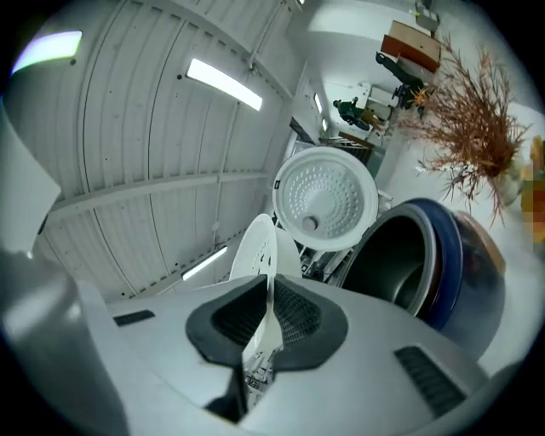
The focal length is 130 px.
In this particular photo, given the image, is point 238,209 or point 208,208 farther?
point 238,209

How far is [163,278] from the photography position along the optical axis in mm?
1863

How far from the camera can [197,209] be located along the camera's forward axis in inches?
81.01

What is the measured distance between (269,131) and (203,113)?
1.666 m

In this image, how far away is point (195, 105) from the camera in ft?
3.963

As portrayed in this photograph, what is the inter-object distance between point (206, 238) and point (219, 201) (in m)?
0.833

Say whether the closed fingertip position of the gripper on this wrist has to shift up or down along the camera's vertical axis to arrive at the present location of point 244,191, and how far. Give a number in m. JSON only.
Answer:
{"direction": "up", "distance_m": 0.570}

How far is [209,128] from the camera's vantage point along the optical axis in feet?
5.139

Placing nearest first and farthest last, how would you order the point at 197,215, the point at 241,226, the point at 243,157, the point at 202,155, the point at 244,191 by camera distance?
1. the point at 202,155
2. the point at 197,215
3. the point at 243,157
4. the point at 244,191
5. the point at 241,226

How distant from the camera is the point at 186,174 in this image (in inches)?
63.86

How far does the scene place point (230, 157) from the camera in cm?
216.3

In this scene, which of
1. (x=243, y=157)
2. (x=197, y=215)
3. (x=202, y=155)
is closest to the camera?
(x=202, y=155)

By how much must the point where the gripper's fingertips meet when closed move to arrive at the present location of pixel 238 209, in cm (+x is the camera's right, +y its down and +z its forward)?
(-76.9, -16.6, 285.9)

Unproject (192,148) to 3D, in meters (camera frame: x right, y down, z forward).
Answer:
(-1.105, -0.914, 1.521)

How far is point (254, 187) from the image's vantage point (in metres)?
3.092

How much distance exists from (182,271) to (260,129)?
337.6 centimetres

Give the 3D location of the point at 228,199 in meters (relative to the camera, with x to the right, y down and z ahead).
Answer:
(-0.892, -0.293, 2.567)

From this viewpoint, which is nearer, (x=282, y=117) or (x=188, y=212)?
(x=188, y=212)

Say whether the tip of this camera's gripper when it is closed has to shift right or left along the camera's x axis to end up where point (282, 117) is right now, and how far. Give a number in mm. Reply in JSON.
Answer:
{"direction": "right", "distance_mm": 262}

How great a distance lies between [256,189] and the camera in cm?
323.6

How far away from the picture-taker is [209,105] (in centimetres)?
136.1

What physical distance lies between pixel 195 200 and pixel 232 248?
1.873 m

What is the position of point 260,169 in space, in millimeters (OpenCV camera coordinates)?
(-286, -1077, 3041)

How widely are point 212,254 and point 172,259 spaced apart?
0.967m

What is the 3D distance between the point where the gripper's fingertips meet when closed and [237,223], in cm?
317.3

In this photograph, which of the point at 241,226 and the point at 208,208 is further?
the point at 241,226

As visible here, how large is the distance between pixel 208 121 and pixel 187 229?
1.780 meters
